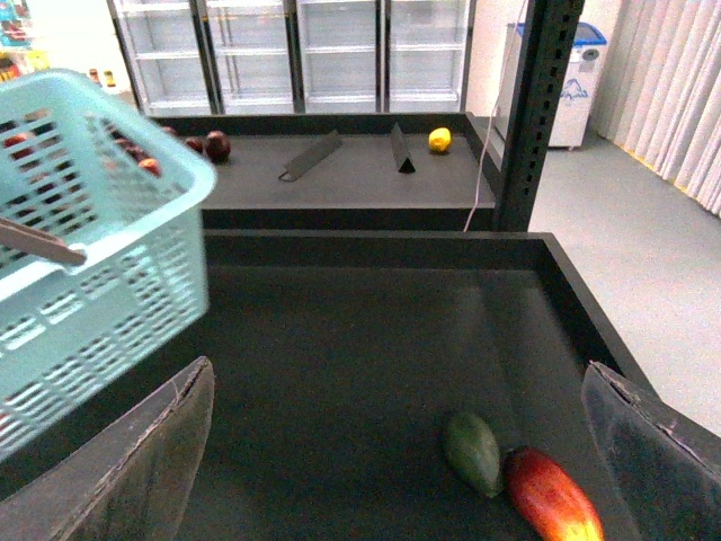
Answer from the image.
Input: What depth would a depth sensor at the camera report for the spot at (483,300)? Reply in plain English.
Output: 0.782 m.
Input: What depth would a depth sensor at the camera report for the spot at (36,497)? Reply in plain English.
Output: 0.061 m.
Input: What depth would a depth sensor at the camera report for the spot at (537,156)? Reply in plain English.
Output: 0.762 m.
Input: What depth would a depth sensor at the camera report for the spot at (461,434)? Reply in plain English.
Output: 0.500 m.
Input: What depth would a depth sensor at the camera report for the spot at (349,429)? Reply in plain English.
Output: 0.561 m.
